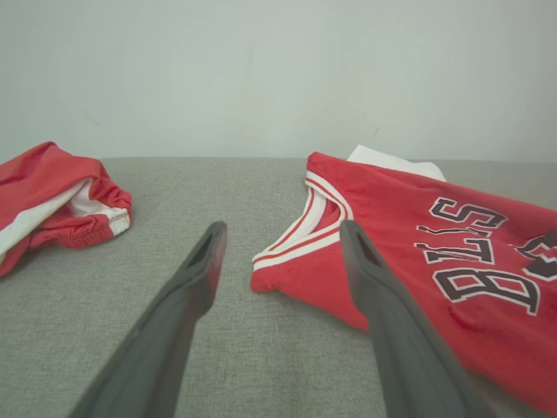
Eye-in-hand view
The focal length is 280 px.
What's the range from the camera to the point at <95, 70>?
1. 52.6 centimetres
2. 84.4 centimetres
1
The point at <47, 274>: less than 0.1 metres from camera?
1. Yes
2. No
2
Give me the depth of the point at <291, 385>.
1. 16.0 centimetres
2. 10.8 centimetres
1
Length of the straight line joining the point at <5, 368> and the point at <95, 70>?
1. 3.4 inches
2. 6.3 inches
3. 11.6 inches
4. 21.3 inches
4
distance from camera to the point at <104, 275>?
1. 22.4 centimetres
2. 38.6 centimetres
1
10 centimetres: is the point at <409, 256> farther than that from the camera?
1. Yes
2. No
1
